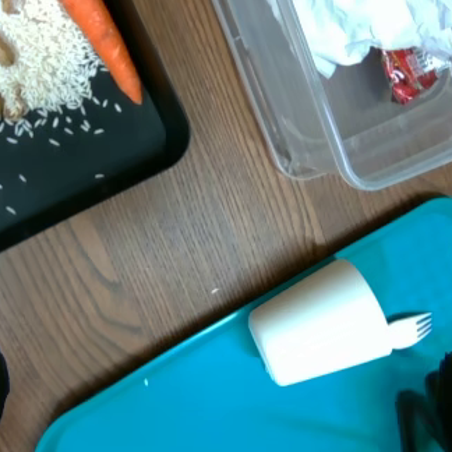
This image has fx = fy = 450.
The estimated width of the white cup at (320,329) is 0.092 m.
